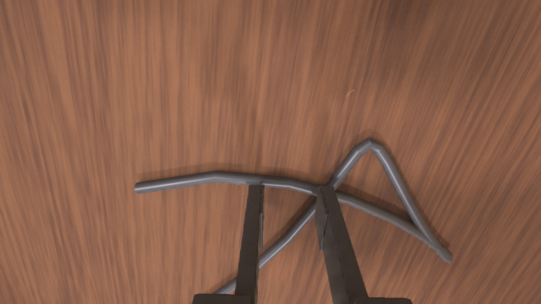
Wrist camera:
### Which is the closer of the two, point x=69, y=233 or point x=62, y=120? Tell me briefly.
Between point x=69, y=233 and point x=62, y=120, the one that comes first in depth is point x=62, y=120.

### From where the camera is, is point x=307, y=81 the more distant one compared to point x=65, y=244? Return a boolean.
false

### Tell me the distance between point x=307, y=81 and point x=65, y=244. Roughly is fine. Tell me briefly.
From point x=307, y=81 to point x=65, y=244 it is 16 cm.

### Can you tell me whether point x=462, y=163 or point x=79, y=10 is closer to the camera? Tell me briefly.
Looking at point x=462, y=163 and point x=79, y=10, what sits nearer the lens is point x=79, y=10.

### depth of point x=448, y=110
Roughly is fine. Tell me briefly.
The distance between the lens and point x=448, y=110 is 13 cm.

